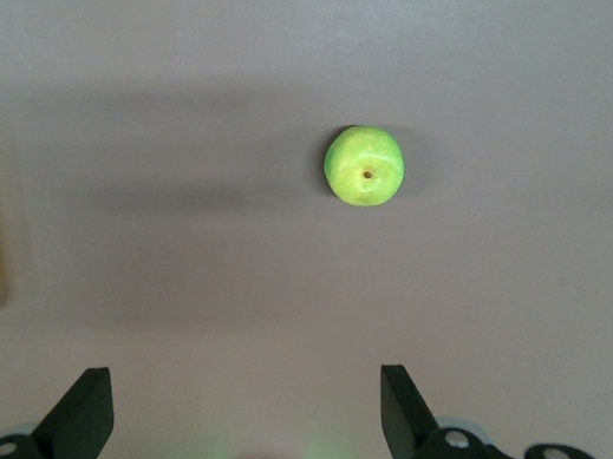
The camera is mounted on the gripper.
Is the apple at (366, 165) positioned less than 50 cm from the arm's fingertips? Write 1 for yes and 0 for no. 1
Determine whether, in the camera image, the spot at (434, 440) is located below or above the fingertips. below
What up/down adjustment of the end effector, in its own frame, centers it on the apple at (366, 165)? up 6.8 cm
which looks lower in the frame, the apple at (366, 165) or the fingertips the fingertips
